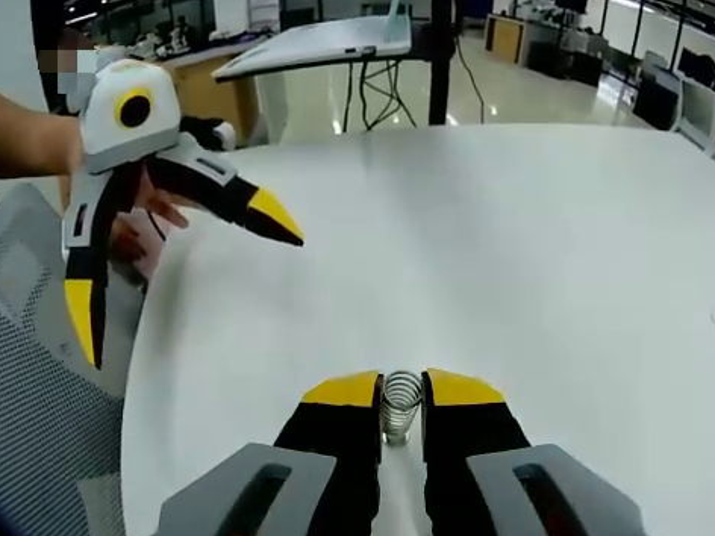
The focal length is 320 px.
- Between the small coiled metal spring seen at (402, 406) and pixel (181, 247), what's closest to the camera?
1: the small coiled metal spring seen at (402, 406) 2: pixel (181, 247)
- 1
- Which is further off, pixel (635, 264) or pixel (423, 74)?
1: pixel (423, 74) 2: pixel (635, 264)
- 1
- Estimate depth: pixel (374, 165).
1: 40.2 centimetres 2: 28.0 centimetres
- 1
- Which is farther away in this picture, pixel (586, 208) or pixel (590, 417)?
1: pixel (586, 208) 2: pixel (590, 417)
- 1
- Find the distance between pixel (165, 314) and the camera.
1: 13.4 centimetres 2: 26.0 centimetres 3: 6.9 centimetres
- 2
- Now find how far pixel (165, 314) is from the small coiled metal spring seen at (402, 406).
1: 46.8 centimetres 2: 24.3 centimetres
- 2
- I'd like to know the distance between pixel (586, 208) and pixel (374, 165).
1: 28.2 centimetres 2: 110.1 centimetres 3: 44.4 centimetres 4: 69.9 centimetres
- 1
